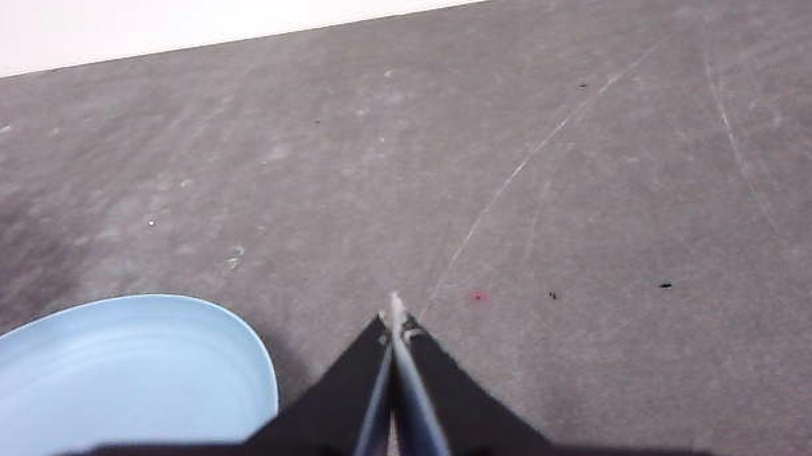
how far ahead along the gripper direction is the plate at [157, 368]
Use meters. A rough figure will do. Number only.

0.14

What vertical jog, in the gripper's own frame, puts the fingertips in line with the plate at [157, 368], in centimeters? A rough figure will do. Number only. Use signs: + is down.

11

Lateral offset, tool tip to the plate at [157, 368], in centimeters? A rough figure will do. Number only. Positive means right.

-12

